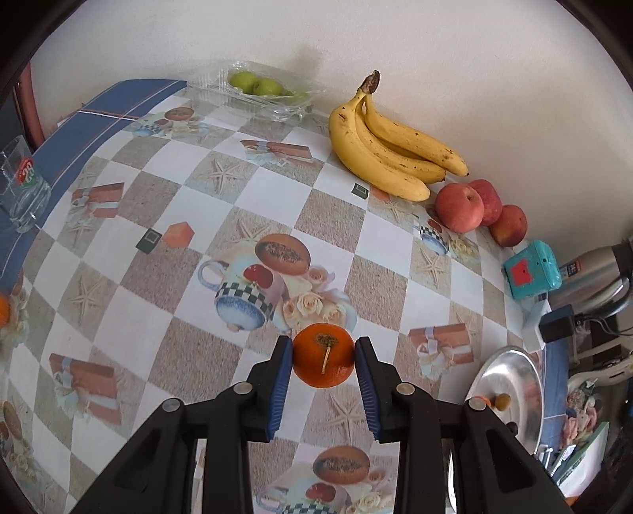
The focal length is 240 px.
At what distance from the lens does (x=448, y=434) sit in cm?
6.2

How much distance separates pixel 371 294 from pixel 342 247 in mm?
56

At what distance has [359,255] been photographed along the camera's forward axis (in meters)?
0.246

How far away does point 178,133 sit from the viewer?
0.243m

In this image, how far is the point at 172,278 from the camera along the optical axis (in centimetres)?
18.5

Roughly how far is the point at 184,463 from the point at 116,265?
20.5 centimetres

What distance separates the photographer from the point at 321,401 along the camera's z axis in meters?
0.184

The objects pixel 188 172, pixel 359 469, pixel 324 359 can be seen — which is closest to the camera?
pixel 324 359

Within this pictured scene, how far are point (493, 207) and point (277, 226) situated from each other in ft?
1.094

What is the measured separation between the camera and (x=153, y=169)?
8.35 inches

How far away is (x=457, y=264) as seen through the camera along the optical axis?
0.950 feet

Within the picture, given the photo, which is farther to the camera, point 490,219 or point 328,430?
point 490,219

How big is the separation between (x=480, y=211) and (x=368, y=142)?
0.182 metres

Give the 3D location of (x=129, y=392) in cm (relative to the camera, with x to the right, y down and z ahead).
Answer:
(-15.6, 9.3, 13.6)

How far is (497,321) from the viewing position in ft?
0.915

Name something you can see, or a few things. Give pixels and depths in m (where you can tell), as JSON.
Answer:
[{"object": "glass", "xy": [22, 185]}, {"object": "small orange mandarin", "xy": [321, 355], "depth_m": 0.117}]

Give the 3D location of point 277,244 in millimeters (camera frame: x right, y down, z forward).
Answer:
(-41, -33, 226)

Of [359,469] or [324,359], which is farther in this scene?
[359,469]
